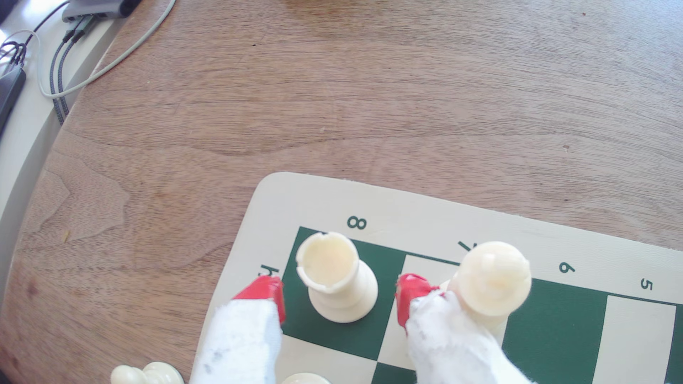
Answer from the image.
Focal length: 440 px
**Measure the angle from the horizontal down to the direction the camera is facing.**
63 deg.

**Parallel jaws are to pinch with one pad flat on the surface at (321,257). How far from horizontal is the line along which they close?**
74 deg.

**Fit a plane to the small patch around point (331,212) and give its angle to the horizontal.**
1 deg.

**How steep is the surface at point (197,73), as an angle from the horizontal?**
0 deg.

